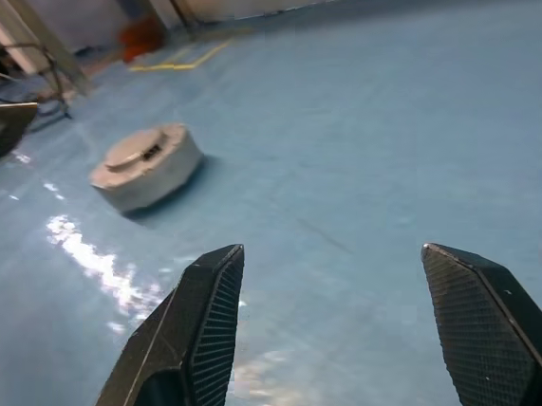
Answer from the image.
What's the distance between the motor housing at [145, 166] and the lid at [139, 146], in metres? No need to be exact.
The distance is about 0.03 metres.
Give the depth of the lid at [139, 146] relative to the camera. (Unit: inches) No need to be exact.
I'd estimate 13 inches.
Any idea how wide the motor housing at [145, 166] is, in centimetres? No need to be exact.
Looks like 9 centimetres.
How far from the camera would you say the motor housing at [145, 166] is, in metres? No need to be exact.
0.31 metres or so.
